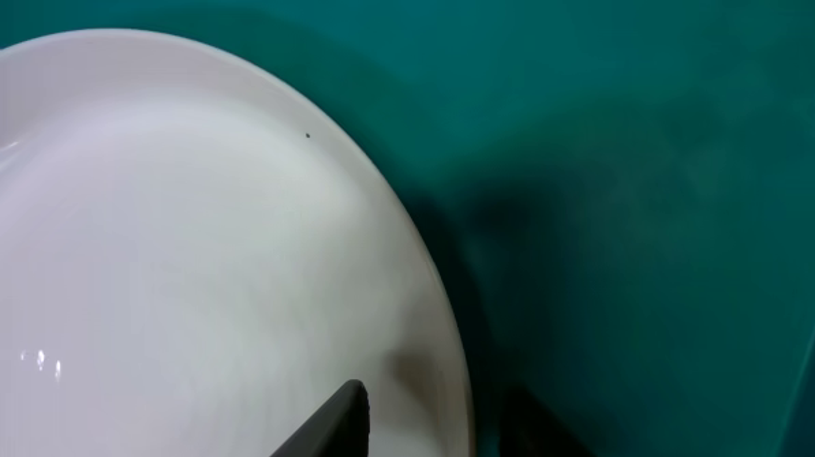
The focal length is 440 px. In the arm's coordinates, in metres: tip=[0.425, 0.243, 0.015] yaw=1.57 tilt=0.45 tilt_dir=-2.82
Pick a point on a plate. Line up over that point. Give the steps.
Plate: at (220, 281)
Spot straight below the gripper: (441, 385)
Error right in the image: about -0.061 m
Error up in the image: about 0.024 m
Image right, in the arm's axes = (cos(yaw), sin(yaw)) = (cos(1.57), sin(1.57)) = (0.001, 1.000)
Image up, in the arm's axes = (-sin(yaw), cos(yaw)) = (-1.000, 0.001)
Move = error right * image right + error up * image up = -0.061 * (0.001, 1.000) + 0.024 * (-1.000, 0.001) = (-0.024, -0.061) m
New position = tip + move = (0.425, 0.243) + (-0.024, -0.061) = (0.401, 0.182) m
Distance to move = sqrt((-0.024)^2 + (-0.061)^2) = 0.066 m
Lined up before moving (within 0.02 m)? 0.066 >= 0.02, so no
